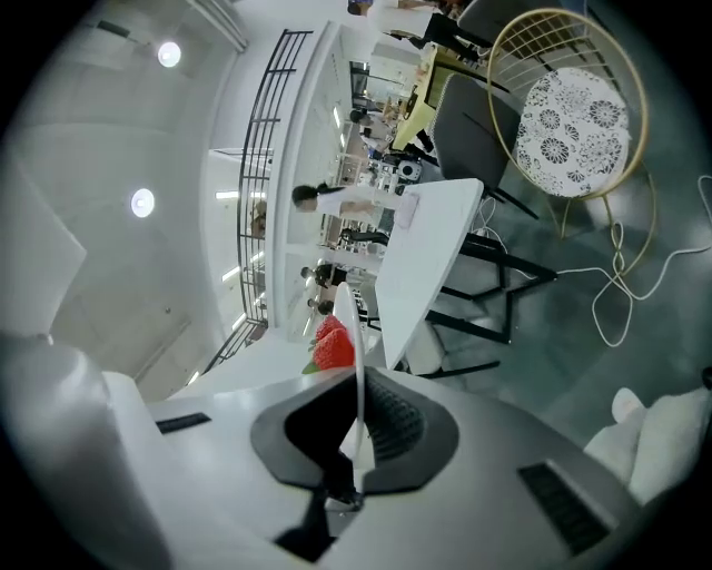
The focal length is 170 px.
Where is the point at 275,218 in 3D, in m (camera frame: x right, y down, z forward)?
(-1.739, -1.352, 3.119)

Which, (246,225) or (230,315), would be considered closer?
(246,225)

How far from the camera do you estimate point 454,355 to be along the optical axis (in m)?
1.206

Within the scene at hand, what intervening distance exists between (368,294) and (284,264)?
2.588m

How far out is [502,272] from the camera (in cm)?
88.8

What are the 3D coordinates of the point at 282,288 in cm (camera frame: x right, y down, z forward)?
(-188.2, 10.8, 384.7)

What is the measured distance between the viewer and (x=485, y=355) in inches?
35.58

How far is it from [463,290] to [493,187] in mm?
908

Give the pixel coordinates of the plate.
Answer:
[352,316]

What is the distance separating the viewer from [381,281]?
3.561ft

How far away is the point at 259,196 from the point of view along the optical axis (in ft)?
10.626

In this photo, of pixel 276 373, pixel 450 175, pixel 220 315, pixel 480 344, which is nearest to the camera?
pixel 450 175

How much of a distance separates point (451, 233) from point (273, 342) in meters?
2.664

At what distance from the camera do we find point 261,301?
4413 mm

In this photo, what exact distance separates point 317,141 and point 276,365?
4705 mm

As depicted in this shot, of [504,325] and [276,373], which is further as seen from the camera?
[276,373]

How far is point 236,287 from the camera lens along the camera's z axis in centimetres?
589.4

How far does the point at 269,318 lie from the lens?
419.0cm

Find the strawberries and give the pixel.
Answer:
(332, 346)
